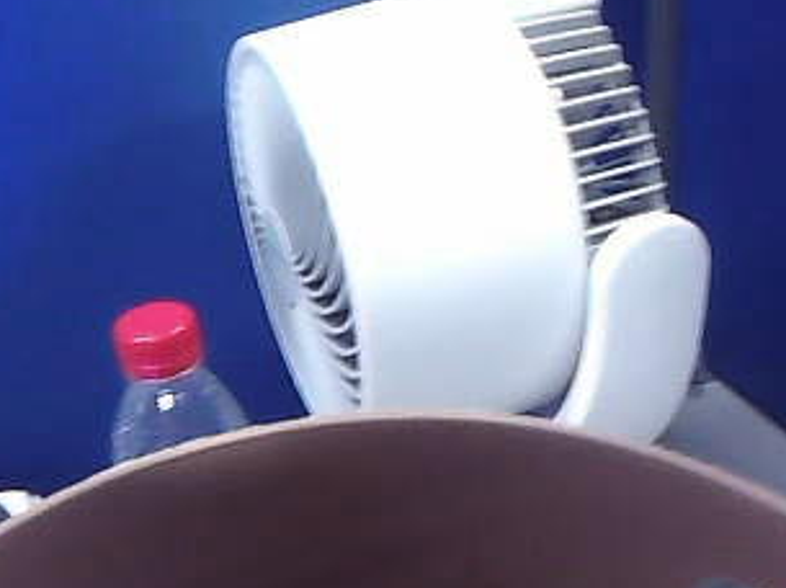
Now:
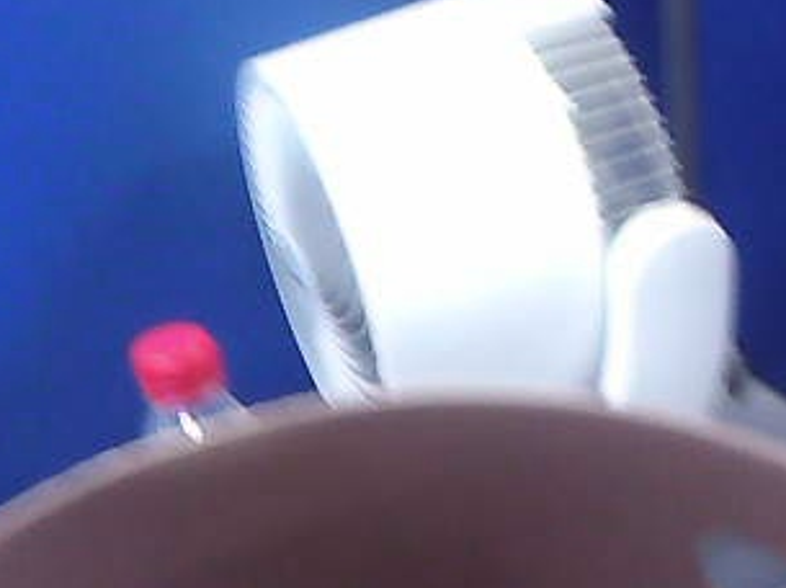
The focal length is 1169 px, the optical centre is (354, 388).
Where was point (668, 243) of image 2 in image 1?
[648, 246]
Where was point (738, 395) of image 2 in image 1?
[698, 395]
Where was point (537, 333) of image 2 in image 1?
[516, 330]
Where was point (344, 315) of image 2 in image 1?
[323, 298]
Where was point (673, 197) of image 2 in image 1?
[658, 204]
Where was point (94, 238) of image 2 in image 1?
[71, 200]
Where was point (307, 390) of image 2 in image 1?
[275, 363]
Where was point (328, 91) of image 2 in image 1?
[325, 75]
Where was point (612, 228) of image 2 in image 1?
[597, 231]
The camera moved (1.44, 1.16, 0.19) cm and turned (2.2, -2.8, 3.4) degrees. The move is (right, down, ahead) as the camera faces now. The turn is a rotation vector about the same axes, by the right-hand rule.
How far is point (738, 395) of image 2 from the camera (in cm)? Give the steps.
Match in image 1: (698, 395)
Lens distortion: small
Without the rotation = (698, 395) rotated by (-2.2, 2.8, -3.4) degrees = (762, 418)
Disparity in x = 762 - 738 = 24 px
Pixels from centre = 762 - 354 = 408 px
Depth = (focal length * move right - pixels from centre * move ahead) / disparity = (1169 * 1.44 - 408 * 0.19) / 24 = (1683.36 - 77.52) / 24 = 1605.84 / 24 = 66.9 cm
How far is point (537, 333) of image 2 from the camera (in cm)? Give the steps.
Match in image 1: (516, 330)
Lens distortion: small
Without the rotation = (516, 330) rotated by (-2.2, 2.8, -3.4) degrees = (572, 363)
Disparity in x = 572 - 537 = 35 px
Pixels from centre = 572 - 354 = 218 px
Depth = (focal length * move right - pixels from centre * move ahead) / disparity = (1169 * 1.44 - 218 * 0.19) / 35 = (1683.36 - 41.42) / 35 = 1641.94 / 35 = 46.9 cm
